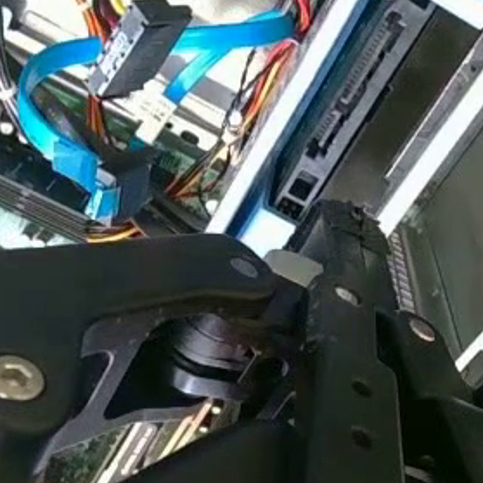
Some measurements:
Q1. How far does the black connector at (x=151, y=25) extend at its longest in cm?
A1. 2.4 centimeters.

